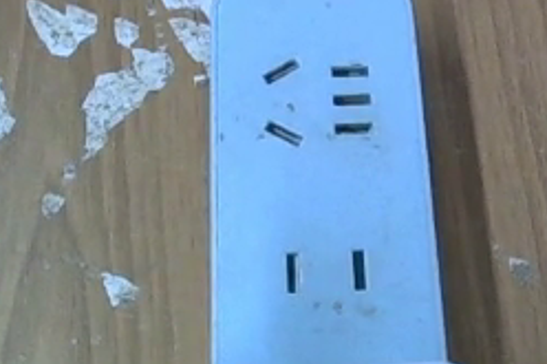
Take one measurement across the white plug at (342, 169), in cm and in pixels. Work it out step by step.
Physical size ≈ 4.3 cm
Opposite edges: (212, 179), (425, 164)
Size in the image = √((425 − 212)² + (179 − 164)²) = 214 px
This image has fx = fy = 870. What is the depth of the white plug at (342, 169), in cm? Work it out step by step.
Distance from the camera = focal length × physical size / size in the image = 870 × 4.3 / 214 = 17.5 cm
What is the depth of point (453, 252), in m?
0.196
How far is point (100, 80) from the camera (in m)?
0.204
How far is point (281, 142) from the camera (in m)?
0.174
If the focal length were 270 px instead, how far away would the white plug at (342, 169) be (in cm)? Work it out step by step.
Distance from the camera = focal length × physical size / size in the image = 270 × 4.3 / 214 = 5.4 cm
